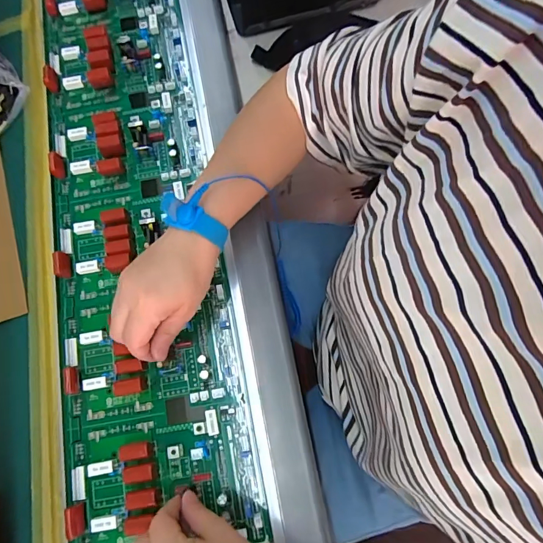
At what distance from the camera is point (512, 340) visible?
0.698ft

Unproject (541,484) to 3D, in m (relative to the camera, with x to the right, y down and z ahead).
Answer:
(0.130, 0.104, 0.198)

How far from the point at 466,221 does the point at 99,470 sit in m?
0.35

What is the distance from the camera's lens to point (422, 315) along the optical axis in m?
0.26

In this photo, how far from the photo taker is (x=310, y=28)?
0.77m

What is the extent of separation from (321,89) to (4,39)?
41.3 centimetres

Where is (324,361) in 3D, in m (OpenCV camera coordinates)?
(0.061, 0.108, 0.467)

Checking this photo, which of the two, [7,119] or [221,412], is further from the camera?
[7,119]

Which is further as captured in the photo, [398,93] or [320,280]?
[320,280]

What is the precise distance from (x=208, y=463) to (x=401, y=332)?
21.4 cm

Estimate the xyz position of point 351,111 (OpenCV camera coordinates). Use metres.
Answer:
(0.063, -0.130, 0.333)

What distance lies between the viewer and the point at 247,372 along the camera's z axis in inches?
14.78

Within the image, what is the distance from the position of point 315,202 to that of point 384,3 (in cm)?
40.1

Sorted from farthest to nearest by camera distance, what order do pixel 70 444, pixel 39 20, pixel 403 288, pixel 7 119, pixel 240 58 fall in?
pixel 240 58 → pixel 39 20 → pixel 7 119 → pixel 70 444 → pixel 403 288

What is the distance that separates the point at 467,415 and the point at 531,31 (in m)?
0.20

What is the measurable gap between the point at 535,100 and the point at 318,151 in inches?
8.35

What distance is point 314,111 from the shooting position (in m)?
0.36

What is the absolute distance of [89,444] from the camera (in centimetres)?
35.0

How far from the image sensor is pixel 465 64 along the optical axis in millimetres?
233

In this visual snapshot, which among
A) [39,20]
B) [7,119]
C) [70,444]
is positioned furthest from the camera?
[39,20]

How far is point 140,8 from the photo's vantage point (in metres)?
0.50

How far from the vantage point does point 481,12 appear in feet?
0.75

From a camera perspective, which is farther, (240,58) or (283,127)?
(240,58)
